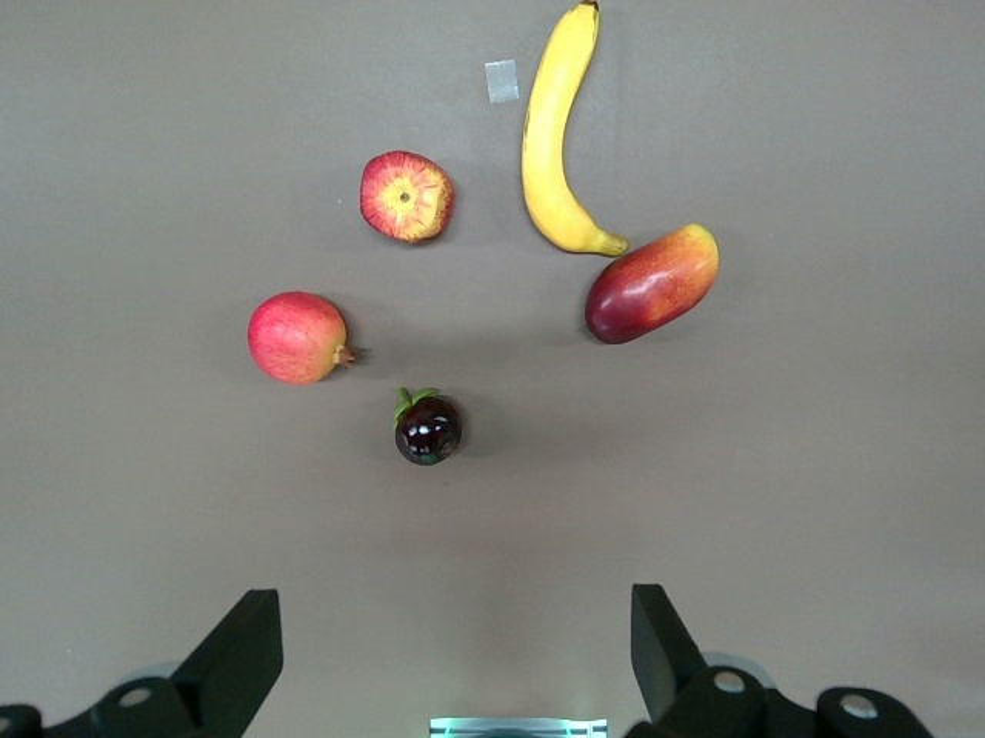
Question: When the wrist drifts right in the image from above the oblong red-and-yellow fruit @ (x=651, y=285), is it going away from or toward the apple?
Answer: Away from

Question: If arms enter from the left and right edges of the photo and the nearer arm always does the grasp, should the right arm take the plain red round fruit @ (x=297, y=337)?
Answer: No

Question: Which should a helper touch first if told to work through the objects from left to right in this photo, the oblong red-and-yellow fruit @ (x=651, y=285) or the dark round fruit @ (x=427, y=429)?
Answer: The dark round fruit

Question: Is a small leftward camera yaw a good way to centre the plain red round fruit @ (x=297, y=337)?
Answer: Yes

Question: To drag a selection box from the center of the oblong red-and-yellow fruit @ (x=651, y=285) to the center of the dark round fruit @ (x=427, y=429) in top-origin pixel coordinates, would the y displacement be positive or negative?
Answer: Positive

